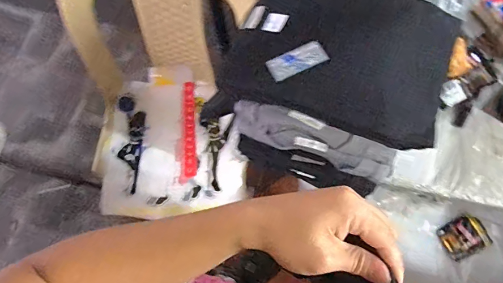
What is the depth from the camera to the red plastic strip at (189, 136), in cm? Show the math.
Edge pixels: (190, 81), (189, 178)
True span parallel to the image plane ≈ 25.7 cm
Span in pixels = sqrt((190 - 189)^2 + (178 - 81)^2) = 97 px
Focal length ≈ 370 px
Depth = focal length * true span / span in pixels = 370 * 25.7 / 97 = 98.0 cm
